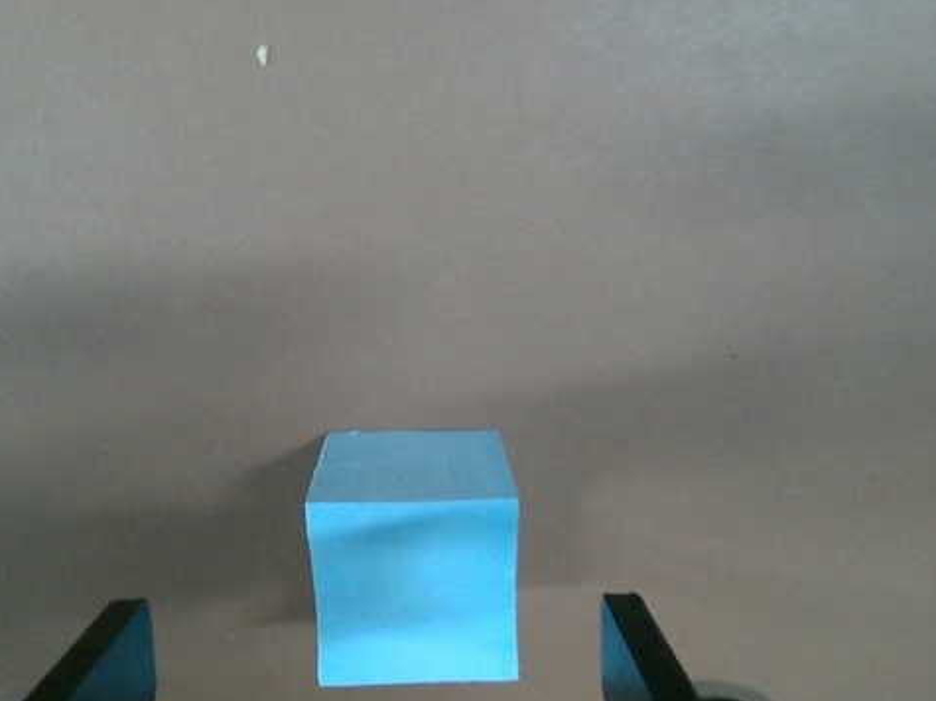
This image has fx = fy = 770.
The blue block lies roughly 5 cm from the fingertips.
